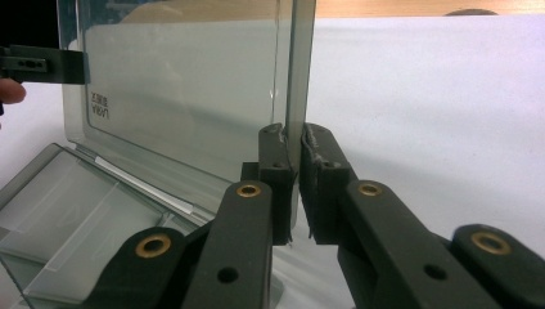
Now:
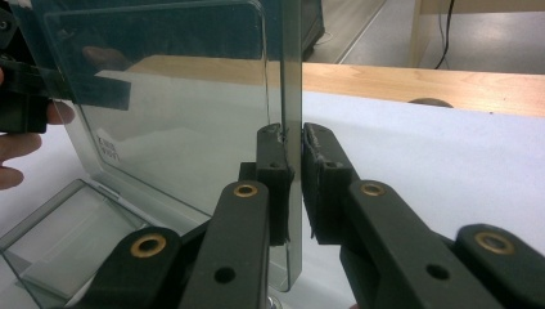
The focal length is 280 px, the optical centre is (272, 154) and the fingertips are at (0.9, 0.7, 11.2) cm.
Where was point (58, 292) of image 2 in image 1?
[34, 258]
